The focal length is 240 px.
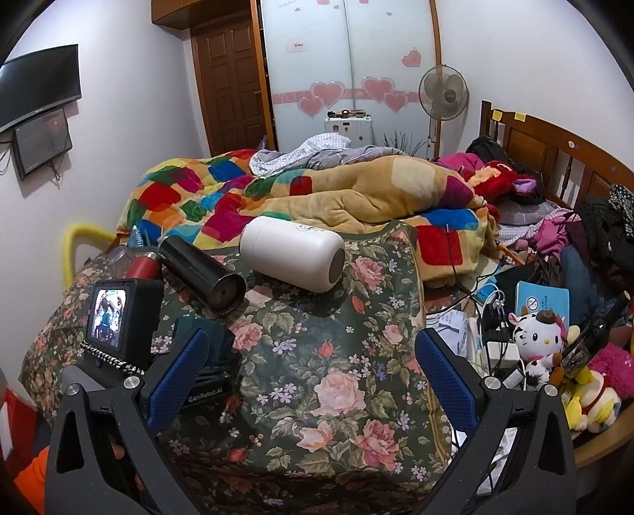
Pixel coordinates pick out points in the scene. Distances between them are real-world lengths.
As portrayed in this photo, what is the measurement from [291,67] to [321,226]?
1.79 meters

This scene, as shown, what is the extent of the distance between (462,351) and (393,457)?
0.30 metres

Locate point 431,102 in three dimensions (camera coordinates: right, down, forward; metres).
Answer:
(0.827, -1.084, 1.243)

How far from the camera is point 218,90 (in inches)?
84.60

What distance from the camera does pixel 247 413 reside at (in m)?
0.22

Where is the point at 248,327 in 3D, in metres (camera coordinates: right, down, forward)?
(-0.080, 0.085, 0.308)

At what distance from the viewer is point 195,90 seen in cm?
211.5

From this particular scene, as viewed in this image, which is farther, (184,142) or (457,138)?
(184,142)

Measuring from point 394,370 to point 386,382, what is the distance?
27 millimetres

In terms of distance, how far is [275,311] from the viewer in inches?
12.75

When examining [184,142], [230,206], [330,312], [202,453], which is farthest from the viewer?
[184,142]

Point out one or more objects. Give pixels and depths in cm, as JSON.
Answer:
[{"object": "cup", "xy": [203, 276], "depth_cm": 30.2}]

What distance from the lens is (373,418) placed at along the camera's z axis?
216 millimetres

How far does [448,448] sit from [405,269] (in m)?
0.31

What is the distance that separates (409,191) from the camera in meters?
0.59

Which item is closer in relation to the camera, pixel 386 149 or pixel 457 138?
pixel 386 149

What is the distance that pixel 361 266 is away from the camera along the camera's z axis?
0.40 m

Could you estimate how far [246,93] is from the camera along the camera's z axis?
218.1 cm
